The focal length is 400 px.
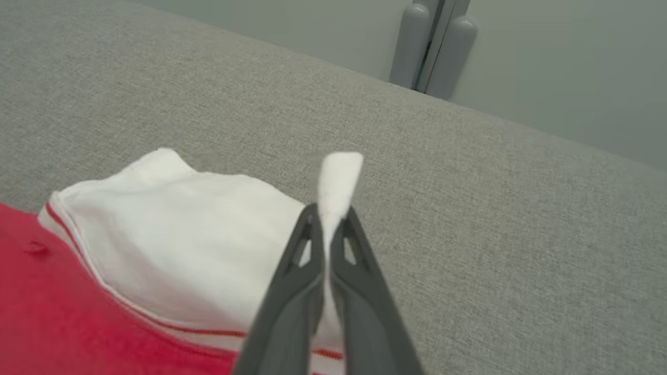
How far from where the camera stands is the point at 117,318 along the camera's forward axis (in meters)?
0.168

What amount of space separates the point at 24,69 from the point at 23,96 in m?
0.031

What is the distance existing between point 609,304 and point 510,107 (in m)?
0.499

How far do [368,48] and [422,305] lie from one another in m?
0.556

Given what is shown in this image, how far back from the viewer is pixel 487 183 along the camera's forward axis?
24.3 cm

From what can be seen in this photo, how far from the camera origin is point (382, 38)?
64.2cm

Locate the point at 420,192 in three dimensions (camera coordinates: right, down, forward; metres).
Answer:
(0.050, 0.003, 0.232)

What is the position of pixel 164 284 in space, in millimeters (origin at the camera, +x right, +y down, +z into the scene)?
(-55, 32, 127)

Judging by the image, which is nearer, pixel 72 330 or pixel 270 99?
pixel 72 330

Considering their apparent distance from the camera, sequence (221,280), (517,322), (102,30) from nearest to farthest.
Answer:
1. (221,280)
2. (517,322)
3. (102,30)

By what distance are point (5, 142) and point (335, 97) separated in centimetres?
20.9

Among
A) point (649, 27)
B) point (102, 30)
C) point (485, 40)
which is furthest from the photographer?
point (485, 40)

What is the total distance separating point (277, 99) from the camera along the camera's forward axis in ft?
0.887

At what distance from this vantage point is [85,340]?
0.164 metres

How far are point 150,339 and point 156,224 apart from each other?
0.066 meters

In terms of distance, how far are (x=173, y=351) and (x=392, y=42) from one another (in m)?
0.586

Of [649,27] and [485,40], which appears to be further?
[485,40]

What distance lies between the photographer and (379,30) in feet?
2.074

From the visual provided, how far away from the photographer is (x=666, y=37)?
1.563 ft

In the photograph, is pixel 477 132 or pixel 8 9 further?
pixel 8 9

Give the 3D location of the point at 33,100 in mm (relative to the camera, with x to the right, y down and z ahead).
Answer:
(-197, -57, 247)

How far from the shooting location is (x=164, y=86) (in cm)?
26.7

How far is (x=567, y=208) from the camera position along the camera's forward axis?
0.239m
